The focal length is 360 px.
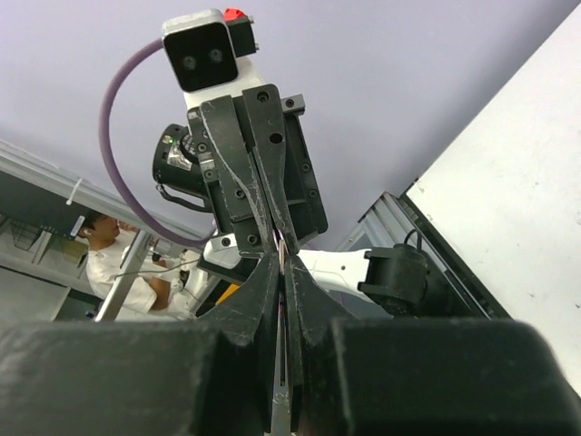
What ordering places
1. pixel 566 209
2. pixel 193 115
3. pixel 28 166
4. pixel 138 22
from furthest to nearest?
pixel 28 166, pixel 138 22, pixel 566 209, pixel 193 115

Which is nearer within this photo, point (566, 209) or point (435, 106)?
point (566, 209)

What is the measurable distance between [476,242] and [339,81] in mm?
355

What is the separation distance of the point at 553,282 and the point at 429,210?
24.8 cm

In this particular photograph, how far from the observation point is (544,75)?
56.7 cm

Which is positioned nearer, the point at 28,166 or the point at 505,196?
the point at 505,196

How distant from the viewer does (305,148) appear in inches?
9.87

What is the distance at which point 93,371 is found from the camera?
3.0cm

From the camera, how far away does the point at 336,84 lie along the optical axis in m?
0.641

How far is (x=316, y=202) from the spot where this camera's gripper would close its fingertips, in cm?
9.4

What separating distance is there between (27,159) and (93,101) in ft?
0.505

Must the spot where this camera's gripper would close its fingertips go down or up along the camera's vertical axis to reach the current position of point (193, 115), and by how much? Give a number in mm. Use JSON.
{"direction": "up", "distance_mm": 84}

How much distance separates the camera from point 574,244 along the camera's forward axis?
42.8cm

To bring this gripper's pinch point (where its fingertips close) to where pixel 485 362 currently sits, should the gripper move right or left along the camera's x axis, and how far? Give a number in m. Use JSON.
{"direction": "right", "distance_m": 0.020}

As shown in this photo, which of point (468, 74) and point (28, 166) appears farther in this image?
point (468, 74)

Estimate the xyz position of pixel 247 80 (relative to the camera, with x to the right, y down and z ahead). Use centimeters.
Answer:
(-2.9, -9.5, 24.9)

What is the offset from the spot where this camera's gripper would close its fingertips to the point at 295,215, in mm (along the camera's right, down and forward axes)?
(7, -19, 76)

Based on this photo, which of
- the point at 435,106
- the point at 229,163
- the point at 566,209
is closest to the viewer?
the point at 229,163

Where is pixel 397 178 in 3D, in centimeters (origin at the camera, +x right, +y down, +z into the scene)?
(23.4, -8.3, 77.1)

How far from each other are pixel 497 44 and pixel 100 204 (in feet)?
2.580

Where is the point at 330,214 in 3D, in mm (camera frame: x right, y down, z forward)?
(94, -4, 796)

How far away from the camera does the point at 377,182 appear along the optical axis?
0.769 meters

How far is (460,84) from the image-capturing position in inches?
26.78

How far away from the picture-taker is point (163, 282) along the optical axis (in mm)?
1534

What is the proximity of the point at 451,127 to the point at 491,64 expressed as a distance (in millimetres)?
131

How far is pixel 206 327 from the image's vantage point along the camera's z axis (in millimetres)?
39

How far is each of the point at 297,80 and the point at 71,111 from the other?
1.247ft
